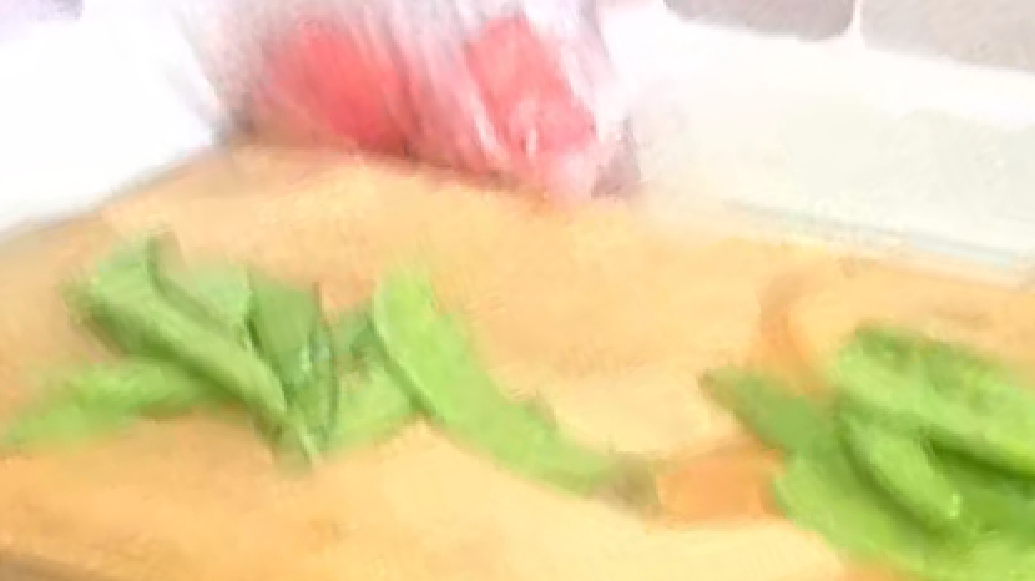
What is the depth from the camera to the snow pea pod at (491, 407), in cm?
37.1
